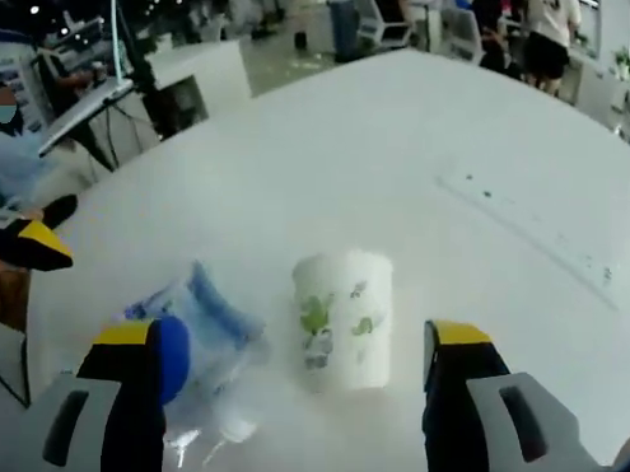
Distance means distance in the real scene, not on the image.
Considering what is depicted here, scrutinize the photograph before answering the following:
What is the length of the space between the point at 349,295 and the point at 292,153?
0.268 metres

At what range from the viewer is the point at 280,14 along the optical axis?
12.338 feet

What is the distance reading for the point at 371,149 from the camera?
13.82 inches

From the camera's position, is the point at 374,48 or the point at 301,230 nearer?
the point at 301,230

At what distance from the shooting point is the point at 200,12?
3.140 metres

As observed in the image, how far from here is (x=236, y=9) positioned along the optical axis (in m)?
3.400

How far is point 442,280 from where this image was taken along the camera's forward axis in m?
0.215

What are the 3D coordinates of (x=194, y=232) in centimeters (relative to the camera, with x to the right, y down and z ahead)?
(-13.8, -0.2, 28.8)

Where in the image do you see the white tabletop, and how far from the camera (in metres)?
(437, 173), 0.303 metres

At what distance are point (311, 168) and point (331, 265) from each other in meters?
0.207

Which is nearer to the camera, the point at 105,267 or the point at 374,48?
the point at 105,267

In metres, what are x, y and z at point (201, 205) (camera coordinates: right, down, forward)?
(-0.142, -0.037, 0.317)

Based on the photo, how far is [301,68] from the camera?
306.8 cm

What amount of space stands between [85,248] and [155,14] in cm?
500.8

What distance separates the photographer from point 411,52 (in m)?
0.710

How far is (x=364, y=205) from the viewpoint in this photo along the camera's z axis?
0.934ft

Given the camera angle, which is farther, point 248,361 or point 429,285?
point 429,285

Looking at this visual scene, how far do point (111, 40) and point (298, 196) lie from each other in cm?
53.5
